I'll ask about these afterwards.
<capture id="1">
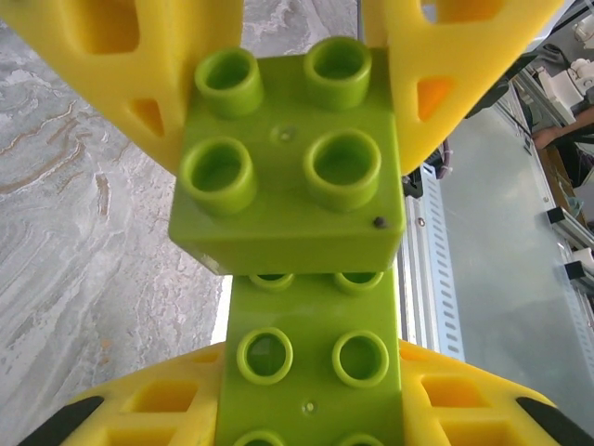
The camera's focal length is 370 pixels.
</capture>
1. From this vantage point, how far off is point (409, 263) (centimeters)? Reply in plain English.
The depth of point (409, 263) is 35.0 cm.
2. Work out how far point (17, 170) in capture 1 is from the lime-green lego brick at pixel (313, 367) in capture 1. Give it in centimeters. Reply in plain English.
The 3D distance between point (17, 170) in capture 1 and the lime-green lego brick at pixel (313, 367) in capture 1 comes to 18.4 cm.
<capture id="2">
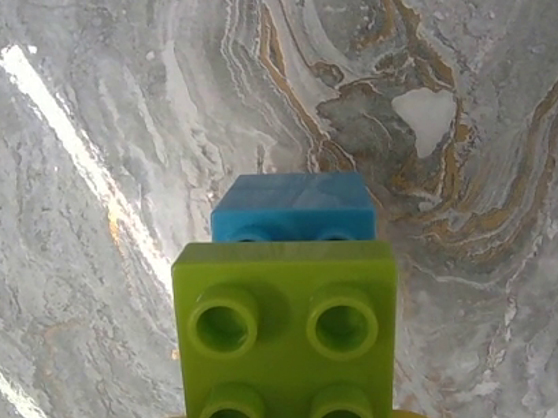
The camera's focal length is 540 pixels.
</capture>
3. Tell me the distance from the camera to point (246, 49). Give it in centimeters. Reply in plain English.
Measured from the camera, point (246, 49) is 17.0 cm away.
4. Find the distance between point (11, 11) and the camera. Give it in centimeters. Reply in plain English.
The camera sees point (11, 11) at a depth of 17.3 cm.
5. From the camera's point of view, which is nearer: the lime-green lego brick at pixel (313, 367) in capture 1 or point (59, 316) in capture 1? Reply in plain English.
Comparing the lime-green lego brick at pixel (313, 367) in capture 1 with point (59, 316) in capture 1, the nearer to the camera is the lime-green lego brick at pixel (313, 367) in capture 1.
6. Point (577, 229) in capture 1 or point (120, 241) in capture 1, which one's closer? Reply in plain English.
Comparing how far point (120, 241) in capture 1 and point (577, 229) in capture 1 are from the camera, the nearer is point (120, 241) in capture 1.
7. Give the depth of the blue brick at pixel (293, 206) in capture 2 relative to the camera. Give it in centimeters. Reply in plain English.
The distance from the camera to the blue brick at pixel (293, 206) in capture 2 is 11.2 cm.
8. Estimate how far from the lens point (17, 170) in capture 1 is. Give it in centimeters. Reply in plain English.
The image puts point (17, 170) in capture 1 at a depth of 17.2 cm.
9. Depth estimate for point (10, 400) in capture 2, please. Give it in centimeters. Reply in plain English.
The range from the camera to point (10, 400) in capture 2 is 22.0 cm.
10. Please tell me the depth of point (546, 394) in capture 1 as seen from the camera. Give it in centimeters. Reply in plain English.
The distance from the camera to point (546, 394) in capture 1 comes out to 42.3 cm.
